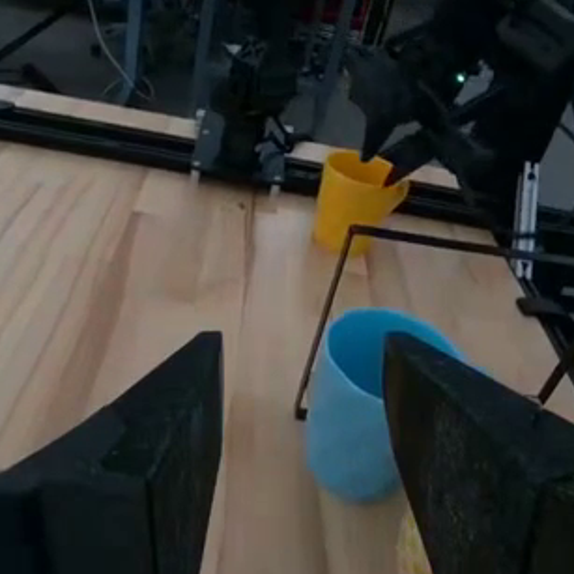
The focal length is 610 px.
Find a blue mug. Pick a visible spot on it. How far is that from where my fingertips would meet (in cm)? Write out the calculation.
Where the fingertips would meet: pixel (315, 366), depth ≈ 11.0 cm
Blue mug: pixel (348, 442), depth ≈ 36.9 cm
Forward = object depth - fingertip depth = 36.9 - 11.0 = 25.9 cm
Right of the fingertips ≈ 4.5 cm
Down from the fingertips ≈ 9.2 cm
Distance = √(forward² + right² + down²) = √(25.9² + 4.5² + 9.2²) = 27.9 cm
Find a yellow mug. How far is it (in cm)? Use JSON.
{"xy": [356, 200], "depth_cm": 68.1}
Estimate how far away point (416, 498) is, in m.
0.09
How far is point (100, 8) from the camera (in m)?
3.91
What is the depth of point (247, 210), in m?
0.77
